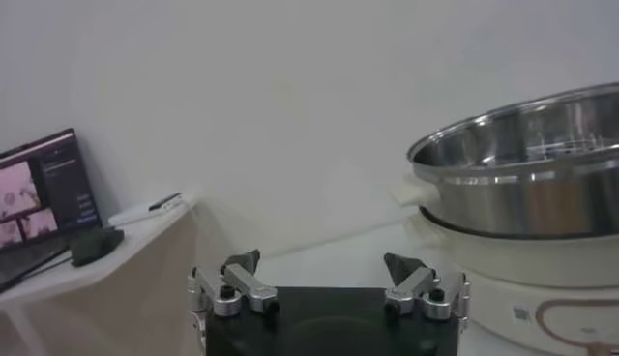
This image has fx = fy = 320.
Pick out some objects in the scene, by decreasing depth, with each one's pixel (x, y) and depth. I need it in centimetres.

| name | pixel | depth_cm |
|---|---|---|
| laptop | [46, 198] | 79.3 |
| small black device | [88, 247] | 51.7 |
| white electric steamer pot | [523, 198] | 28.0 |

